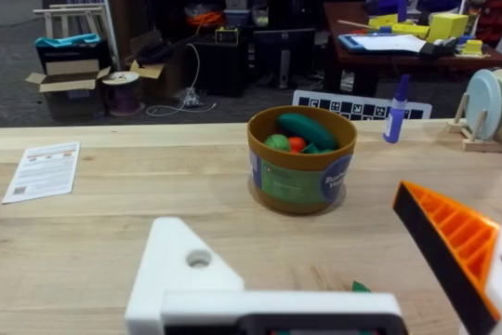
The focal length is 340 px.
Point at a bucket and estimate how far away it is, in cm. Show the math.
Position in the image: (297, 178)
Edges: (250, 160), (350, 160)
Apparent size = 350 - 250 = 100 px
True size ≈ 12.3 cm
Distance from the camera = focal length * true size / apparent size = 340 * 12.3 / 100 = 41.8 cm
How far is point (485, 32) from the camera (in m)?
3.311
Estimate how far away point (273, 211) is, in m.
0.455
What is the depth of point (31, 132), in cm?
71.1
